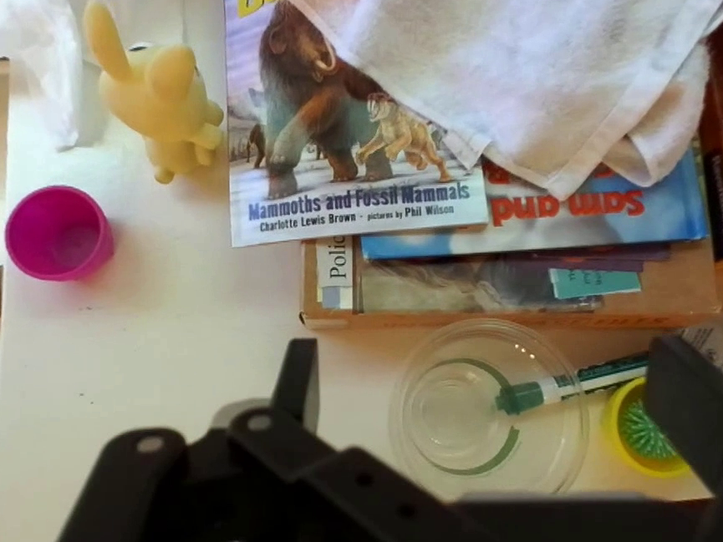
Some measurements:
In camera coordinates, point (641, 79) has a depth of 0.321 meters.
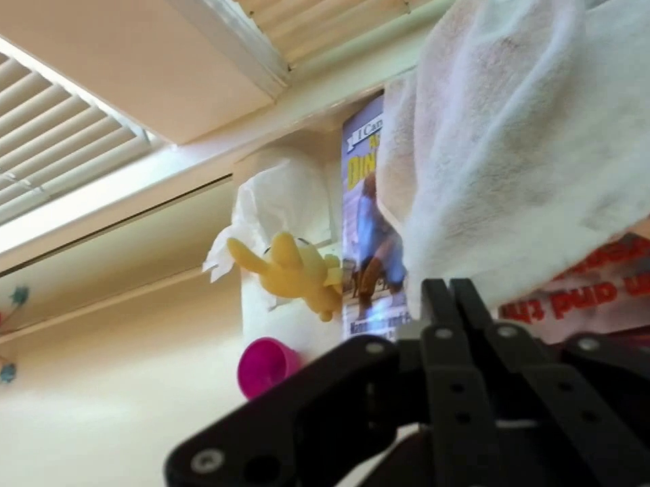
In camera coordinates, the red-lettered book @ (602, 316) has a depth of 0.297 meters.
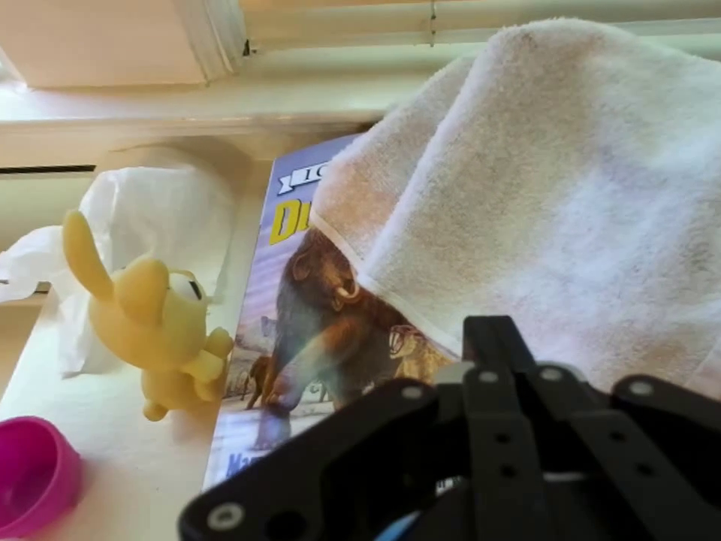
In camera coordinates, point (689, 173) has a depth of 0.235 meters.
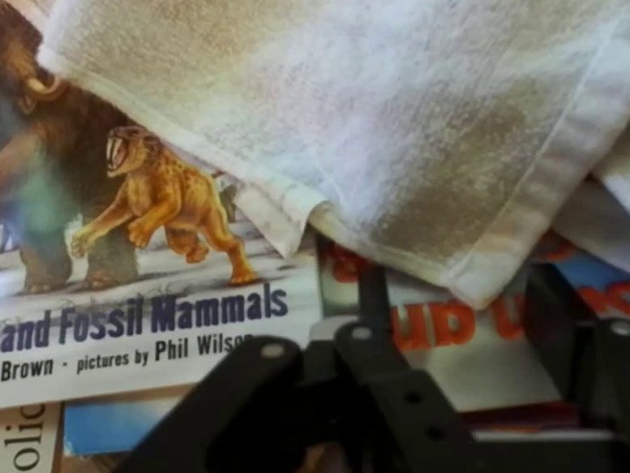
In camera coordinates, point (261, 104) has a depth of 0.177 meters.
